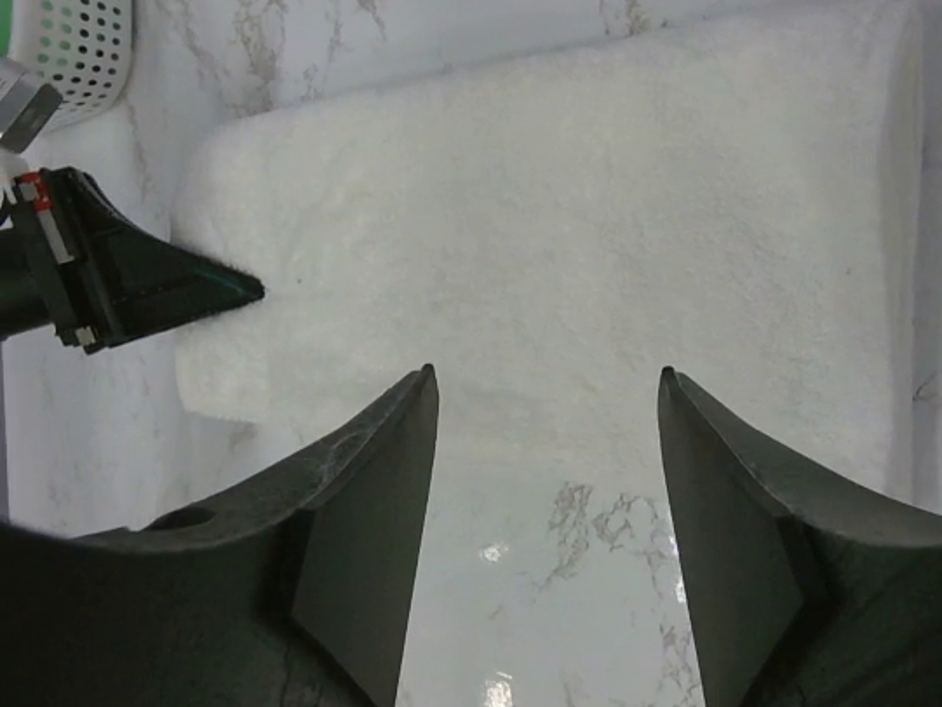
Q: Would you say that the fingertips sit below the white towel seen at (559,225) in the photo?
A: yes
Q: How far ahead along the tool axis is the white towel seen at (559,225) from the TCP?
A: 14.3 cm
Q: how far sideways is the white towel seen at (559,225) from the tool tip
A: 0.5 cm to the right
